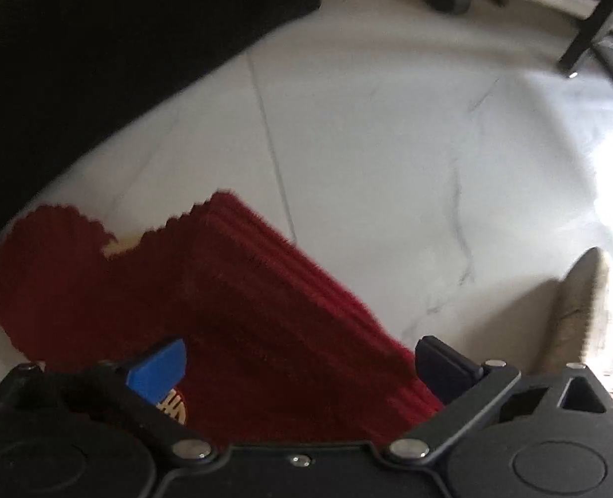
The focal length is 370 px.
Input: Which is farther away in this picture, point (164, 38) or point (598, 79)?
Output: point (598, 79)
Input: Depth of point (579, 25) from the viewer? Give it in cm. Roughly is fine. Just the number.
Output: 26
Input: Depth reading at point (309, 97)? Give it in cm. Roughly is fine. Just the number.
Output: 24
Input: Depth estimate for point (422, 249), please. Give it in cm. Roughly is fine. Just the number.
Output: 22
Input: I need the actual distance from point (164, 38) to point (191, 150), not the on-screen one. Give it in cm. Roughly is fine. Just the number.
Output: 9
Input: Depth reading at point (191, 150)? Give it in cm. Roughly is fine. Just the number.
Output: 22
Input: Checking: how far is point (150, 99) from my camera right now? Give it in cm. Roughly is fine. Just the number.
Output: 23
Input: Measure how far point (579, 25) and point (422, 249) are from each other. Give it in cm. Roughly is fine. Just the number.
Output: 32
